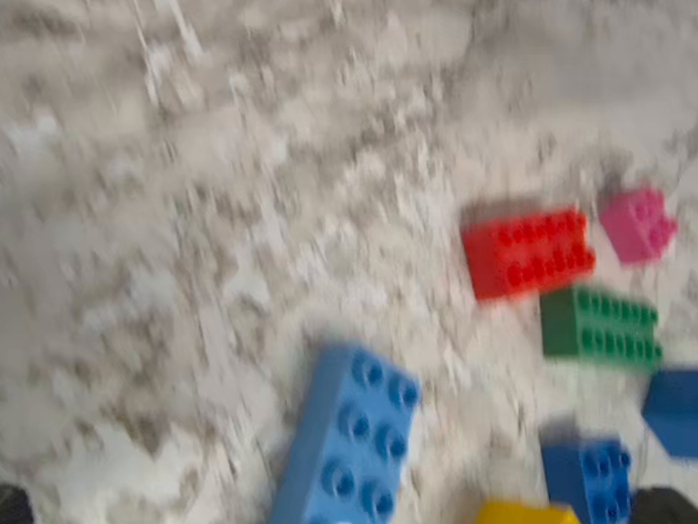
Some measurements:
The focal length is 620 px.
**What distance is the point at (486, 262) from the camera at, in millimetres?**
Approximately 276 millimetres.

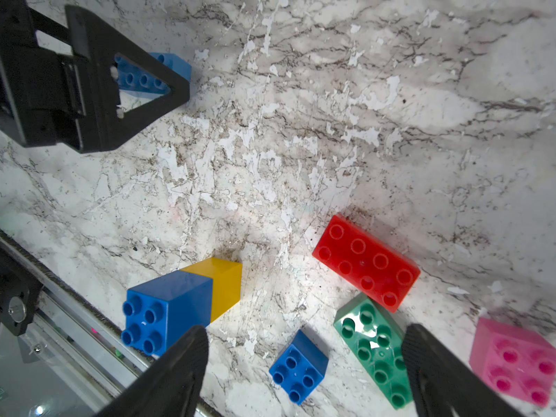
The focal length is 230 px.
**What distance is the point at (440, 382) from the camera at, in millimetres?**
Approximately 70 millimetres.

